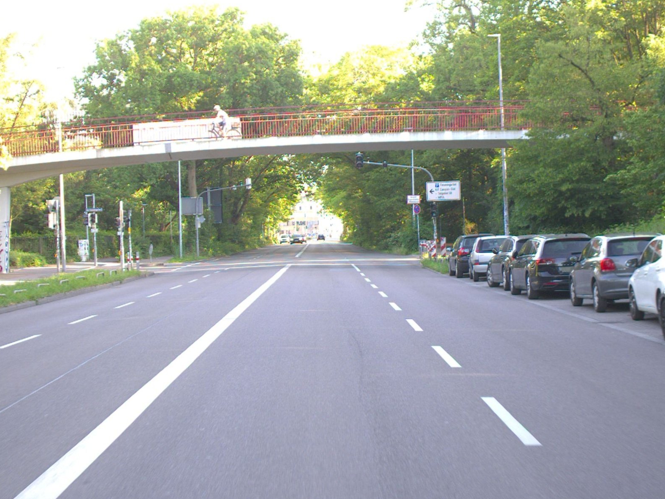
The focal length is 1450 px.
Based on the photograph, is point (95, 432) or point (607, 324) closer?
point (95, 432)

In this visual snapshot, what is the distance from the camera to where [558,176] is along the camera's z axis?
2140 inches

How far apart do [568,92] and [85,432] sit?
44816 mm

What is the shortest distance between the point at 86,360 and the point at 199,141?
46207mm

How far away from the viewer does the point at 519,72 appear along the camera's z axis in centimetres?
7660

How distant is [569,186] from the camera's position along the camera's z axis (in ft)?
177

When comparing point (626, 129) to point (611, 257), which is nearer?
point (611, 257)

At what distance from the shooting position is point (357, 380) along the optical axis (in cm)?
1487

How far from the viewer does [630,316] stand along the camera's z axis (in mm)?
25953

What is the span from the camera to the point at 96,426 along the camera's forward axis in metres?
11.3

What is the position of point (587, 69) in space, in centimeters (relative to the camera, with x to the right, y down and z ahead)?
(982, -688, 5574)

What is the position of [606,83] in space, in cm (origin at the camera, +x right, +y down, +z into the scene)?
(1035, -625, 5485)

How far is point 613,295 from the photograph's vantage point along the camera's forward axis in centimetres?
2687

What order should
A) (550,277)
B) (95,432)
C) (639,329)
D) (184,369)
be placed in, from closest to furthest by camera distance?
(95,432) < (184,369) < (639,329) < (550,277)

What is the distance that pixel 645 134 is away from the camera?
54.3 meters

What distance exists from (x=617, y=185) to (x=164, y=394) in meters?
42.4

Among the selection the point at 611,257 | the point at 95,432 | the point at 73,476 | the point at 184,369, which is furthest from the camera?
the point at 611,257

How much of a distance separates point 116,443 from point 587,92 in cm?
4561

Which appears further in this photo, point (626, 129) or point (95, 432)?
point (626, 129)

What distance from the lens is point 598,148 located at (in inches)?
2244

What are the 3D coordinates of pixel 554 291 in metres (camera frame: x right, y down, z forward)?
(5.09, 0.95, 33.29)

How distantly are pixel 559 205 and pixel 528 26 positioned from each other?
19761 mm

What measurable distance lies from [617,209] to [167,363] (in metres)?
39.2
